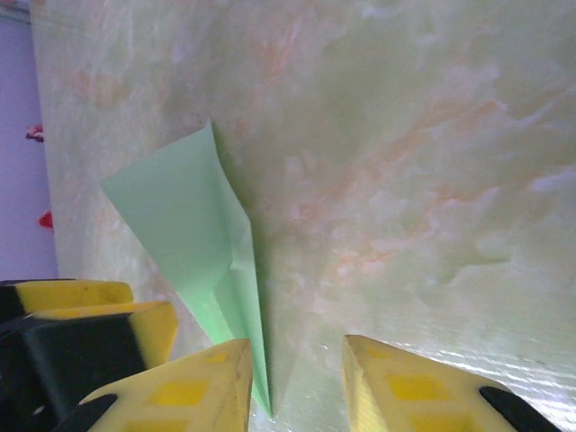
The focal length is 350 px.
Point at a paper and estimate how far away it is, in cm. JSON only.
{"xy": [175, 197], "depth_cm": 24.4}
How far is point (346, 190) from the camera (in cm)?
18.3
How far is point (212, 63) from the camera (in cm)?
25.5
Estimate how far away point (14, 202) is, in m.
0.645
